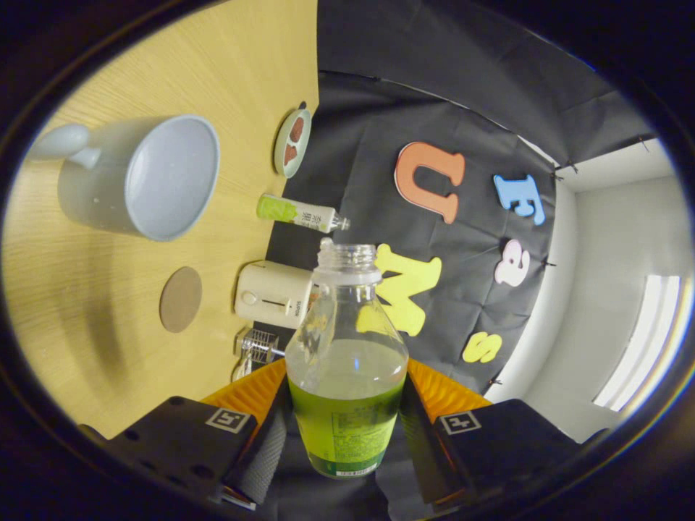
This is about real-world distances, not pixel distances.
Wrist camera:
how far away is the spot at pixel 315,213 from the spot at pixel 260,205
Answer in a sentence.
Answer: From the spot at pixel 260,205 to the spot at pixel 315,213 it is 130 millimetres.
For the spot at pixel 260,205 and the spot at pixel 266,428, how much farther from the camera is the first? Answer in a sentence.
Answer: The spot at pixel 260,205 is farther from the camera than the spot at pixel 266,428 by 424 millimetres.
I'm checking: the spot at pixel 392,386 further than 69 millimetres from the camera? Write 1 for yes and 0 for no.
Answer: 1
How far away from the viewer does the spot at pixel 440,198 sit? Answer in a sentence.
Answer: The spot at pixel 440,198 is at a depth of 789 millimetres.
ok so the spot at pixel 315,213 and the spot at pixel 359,401, which one is further away from the camera in this shot
Answer in a sentence.
Answer: Out of the spot at pixel 315,213 and the spot at pixel 359,401, the one further from the camera is the spot at pixel 315,213.
I want to know how far the spot at pixel 460,377 is from the camera. Answer in a sentence.
Answer: In camera coordinates, the spot at pixel 460,377 has a depth of 955 millimetres.
how far apart the spot at pixel 440,198 and the spot at pixel 359,401
Answer in a sentence.
Answer: The estimated distance from the spot at pixel 359,401 to the spot at pixel 440,198 is 848 millimetres.
